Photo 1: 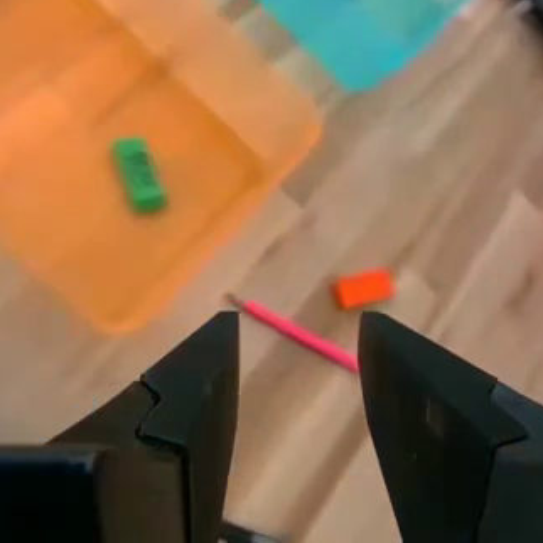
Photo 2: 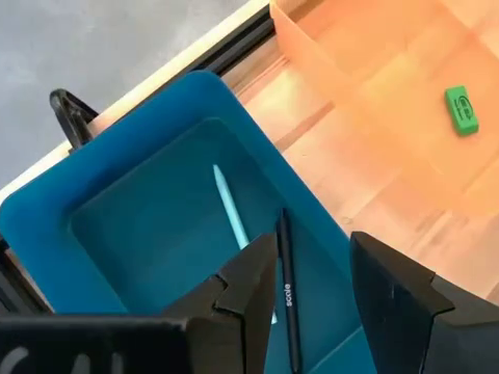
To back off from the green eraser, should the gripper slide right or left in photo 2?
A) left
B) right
A
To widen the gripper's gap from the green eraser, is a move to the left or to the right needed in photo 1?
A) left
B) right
B
